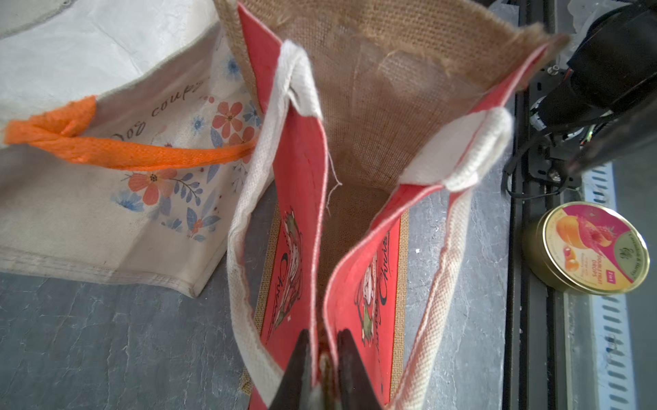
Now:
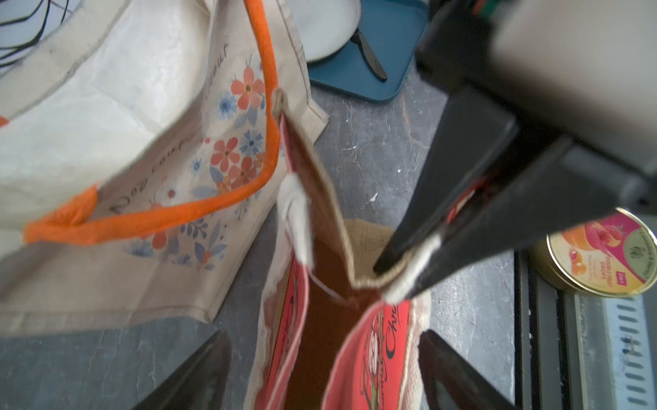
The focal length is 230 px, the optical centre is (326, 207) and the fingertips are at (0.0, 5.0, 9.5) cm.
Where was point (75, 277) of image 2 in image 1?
[55, 216]
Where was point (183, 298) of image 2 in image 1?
[169, 266]
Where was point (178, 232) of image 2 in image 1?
[172, 192]
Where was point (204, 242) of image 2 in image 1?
[196, 209]
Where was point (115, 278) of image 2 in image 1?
[98, 227]
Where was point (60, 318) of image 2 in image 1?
[32, 258]
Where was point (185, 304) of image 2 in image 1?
[170, 274]
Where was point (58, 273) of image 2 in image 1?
[35, 206]
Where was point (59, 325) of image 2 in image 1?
[30, 266]
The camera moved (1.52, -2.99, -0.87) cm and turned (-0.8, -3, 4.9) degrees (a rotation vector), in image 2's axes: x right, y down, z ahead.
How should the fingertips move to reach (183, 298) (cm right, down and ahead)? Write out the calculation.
Same point in image 1: (169, 266)
Lens distortion: small, but non-square pixels can throw off triangulation
Depth by eye ≈ 27.7 cm
Right of the camera ≈ -17.2 cm
Down from the camera ≈ 10.3 cm
From the fingertips = (right, down, depth) - fingertips = (-17.2, 10.3, 27.7) - (0.0, 5.0, 9.5) = (-17.2, 5.3, 18.2) cm
Between the fingers? no
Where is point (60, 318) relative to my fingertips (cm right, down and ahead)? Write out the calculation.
Same point in image 1: (32, 258)
Lens distortion: small, but non-square pixels can throw off triangulation
Depth by eye ≈ 16.0 cm
Right of the camera ≈ -18.6 cm
Down from the camera ≈ 7.3 cm
From the fingertips = (right, down, depth) - fingertips = (-18.6, 7.3, 16.0) - (0.0, 5.0, 9.5) = (-18.6, 2.3, 6.5) cm
Between the fingers? no
